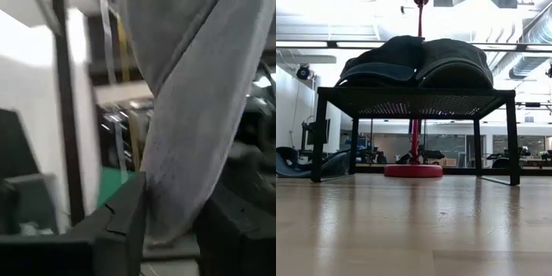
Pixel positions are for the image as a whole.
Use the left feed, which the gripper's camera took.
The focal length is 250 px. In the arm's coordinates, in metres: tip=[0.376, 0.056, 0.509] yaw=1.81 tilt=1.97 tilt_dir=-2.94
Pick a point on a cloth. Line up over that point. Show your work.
Cloth: pixel (176, 169)
Going straight down, the gripper lands at: (170, 180)
Gap right in the image ≈ 0.002 m
Gap up in the image ≈ -0.013 m (measured parallel to the ground, though from here the point appears above the landing spot)
Image right, in the arm's axes = (cos(yaw), sin(yaw)) = (cos(1.81), sin(1.81)) = (-0.237, 0.972)
Image up, in the arm's axes = (-sin(yaw), cos(yaw)) = (-0.972, -0.237)
Move = gap right × image right + gap up × image up = 0.002 × (-0.237, 0.972) + (-0.013) × (-0.972, -0.237) = (0.012, 0.005) m
New position = tip + move = (0.376, 0.056) + (0.012, 0.005) = (0.388, 0.061) m
Length of the move = √(0.012² + 0.005²) = 0.013 m
Lined up before moving (within 0.02 m)? 0.013 < 0.02, so yes
